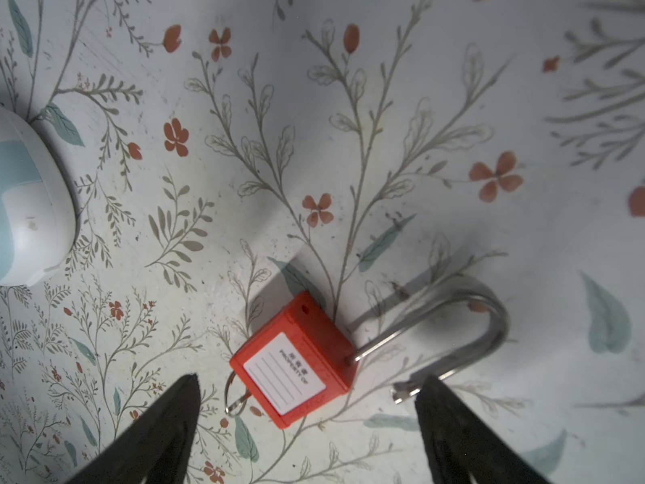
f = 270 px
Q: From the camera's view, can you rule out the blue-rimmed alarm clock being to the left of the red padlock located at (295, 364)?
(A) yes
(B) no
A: B
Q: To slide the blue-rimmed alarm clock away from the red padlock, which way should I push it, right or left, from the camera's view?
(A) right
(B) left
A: B
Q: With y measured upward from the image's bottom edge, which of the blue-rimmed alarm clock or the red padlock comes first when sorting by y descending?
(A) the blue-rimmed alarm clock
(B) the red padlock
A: A
